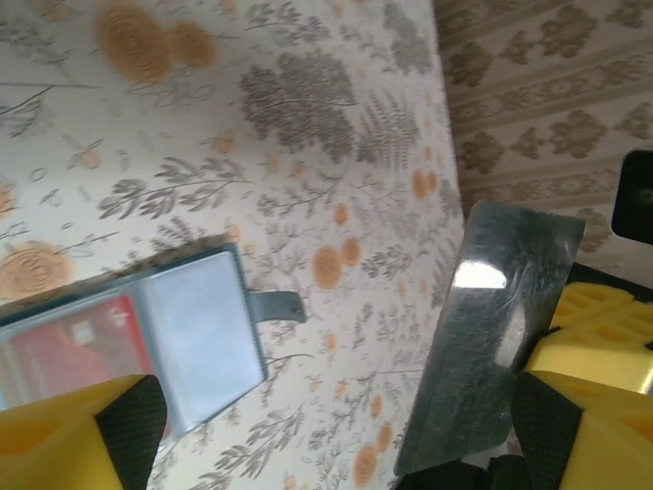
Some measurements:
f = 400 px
[request] Give me the side offset to the red credit card, measured from the fingertips.
[reply] left 0.122 metres
[request] Looking down the gripper's axis, how far ahead of the tips is the red credit card?
[reply] 0.086 metres
